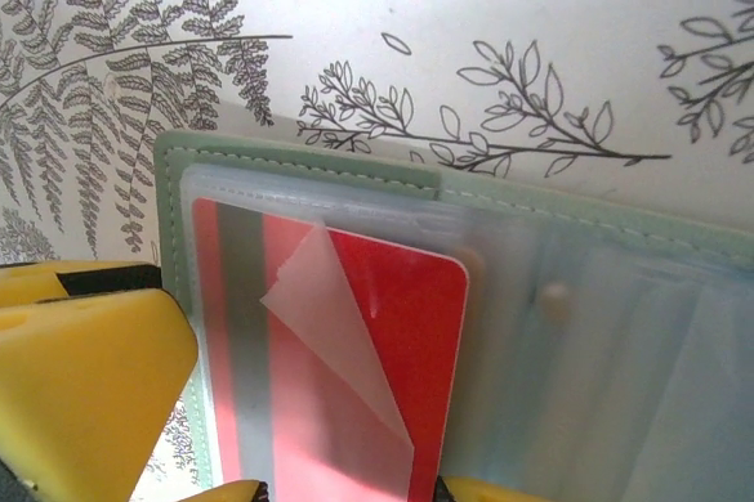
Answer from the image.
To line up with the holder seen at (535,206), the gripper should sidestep right.
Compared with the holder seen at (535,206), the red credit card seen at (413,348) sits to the left in the photo.
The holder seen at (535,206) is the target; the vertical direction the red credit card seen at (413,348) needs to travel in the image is up.
